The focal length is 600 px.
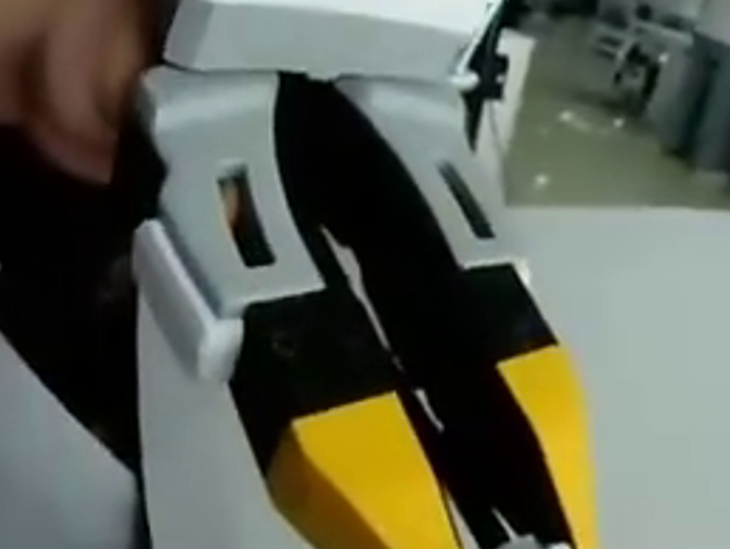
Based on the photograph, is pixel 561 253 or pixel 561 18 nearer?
pixel 561 253

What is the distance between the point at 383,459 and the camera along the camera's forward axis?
3.60 inches

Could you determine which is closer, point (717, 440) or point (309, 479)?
point (309, 479)

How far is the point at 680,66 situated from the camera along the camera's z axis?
313.1 cm

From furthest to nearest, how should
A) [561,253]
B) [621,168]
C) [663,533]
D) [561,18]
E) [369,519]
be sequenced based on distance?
[561,18]
[621,168]
[561,253]
[663,533]
[369,519]

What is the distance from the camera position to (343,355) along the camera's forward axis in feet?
0.329

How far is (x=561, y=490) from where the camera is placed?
0.098 metres

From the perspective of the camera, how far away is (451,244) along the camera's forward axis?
0.126 m

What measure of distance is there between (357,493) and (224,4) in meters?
0.095

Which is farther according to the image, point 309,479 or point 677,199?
point 677,199

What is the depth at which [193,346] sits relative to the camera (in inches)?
3.87

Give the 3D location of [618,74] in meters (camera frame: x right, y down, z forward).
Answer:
(1.763, -1.613, 4.145)

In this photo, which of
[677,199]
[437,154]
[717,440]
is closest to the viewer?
[437,154]

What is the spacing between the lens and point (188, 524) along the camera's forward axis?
31.2 cm

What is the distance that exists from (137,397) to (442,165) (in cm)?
33.5

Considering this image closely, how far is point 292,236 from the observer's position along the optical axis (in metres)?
0.111

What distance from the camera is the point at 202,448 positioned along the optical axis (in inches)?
14.21

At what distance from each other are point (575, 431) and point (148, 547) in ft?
0.952

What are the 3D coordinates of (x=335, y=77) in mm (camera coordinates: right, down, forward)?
(-10, -48, 143)

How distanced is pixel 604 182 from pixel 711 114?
891 mm

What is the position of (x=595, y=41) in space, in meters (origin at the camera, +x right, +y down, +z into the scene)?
(1.641, -1.961, 4.341)

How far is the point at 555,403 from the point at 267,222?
6.5 cm

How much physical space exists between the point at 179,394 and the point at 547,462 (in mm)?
346
